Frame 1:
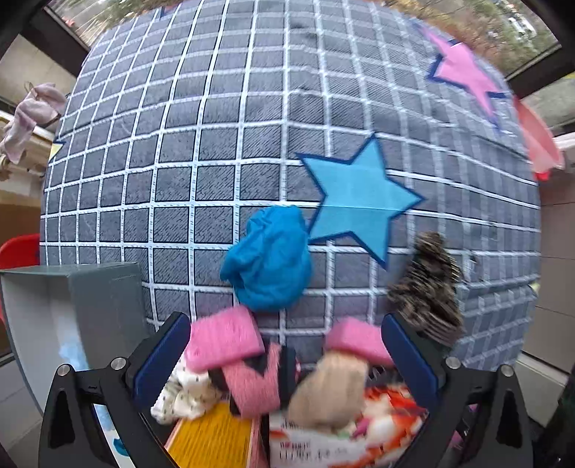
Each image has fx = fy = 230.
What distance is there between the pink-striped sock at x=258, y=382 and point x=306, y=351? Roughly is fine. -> 63 mm
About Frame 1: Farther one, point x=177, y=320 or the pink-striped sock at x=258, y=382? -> the pink-striped sock at x=258, y=382
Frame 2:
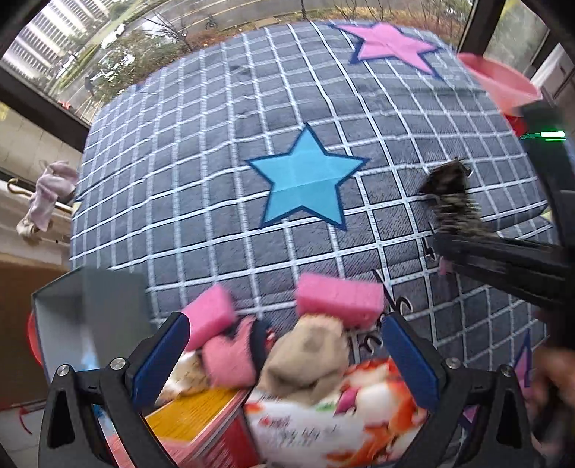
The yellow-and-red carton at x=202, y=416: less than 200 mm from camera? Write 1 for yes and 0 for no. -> 1
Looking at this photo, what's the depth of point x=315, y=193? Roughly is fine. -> 238 mm
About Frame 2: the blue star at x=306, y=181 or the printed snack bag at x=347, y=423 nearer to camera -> the printed snack bag
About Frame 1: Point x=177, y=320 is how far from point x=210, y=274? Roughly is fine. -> 103 mm
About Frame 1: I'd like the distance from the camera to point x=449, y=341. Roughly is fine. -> 169 mm
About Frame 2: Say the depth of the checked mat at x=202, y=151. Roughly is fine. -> 271 mm
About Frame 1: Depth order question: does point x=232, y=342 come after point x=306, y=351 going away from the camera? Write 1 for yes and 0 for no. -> 0
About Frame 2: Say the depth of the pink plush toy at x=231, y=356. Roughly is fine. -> 162 mm
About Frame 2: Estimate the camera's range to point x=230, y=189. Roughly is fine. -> 252 mm
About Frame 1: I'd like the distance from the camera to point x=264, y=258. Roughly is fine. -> 162 mm
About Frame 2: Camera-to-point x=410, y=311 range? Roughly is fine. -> 196 mm
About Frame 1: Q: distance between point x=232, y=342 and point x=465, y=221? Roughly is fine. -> 272 mm
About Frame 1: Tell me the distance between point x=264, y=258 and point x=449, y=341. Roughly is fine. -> 202 mm
